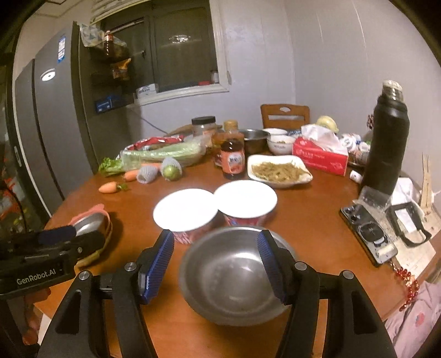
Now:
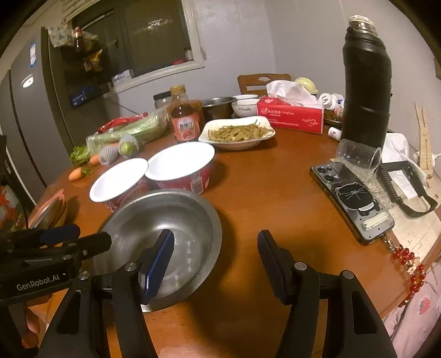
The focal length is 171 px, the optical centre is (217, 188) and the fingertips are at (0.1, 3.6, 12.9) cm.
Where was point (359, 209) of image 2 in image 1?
[374, 242]
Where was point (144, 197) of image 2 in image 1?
[223, 232]
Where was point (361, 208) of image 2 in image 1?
[375, 241]
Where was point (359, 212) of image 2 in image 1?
[374, 244]
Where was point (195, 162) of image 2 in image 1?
[263, 204]
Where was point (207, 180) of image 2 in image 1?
[265, 218]
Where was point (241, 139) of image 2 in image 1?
[283, 178]
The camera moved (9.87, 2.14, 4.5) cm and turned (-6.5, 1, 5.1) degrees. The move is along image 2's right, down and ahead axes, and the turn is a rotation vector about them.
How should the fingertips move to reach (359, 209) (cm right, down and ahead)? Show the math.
Match in image 1: (374, 242)
Lens distortion: too large to triangulate
Depth ≈ 16.0 cm
Right of the camera ≈ 18.1 cm
Down from the camera ≈ 2.6 cm
Offset = (right, down, depth) - fingertips = (18.1, 2.6, 16.0) - (0.1, 3.6, 12.9) = (18.0, -1.0, 3.1) cm
Between the fingers? no
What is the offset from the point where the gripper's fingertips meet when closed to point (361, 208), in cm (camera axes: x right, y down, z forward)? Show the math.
Match in image 1: (375, 241)
Lens distortion: too large to triangulate
Depth ≈ 15.9 cm
Right of the camera ≈ 18.4 cm
Down from the camera ≈ 2.6 cm
Offset = (right, down, depth) - fingertips = (18.4, 2.6, 15.9) - (0.1, 3.6, 12.9) = (18.3, -1.0, 3.0) cm
Between the fingers? no
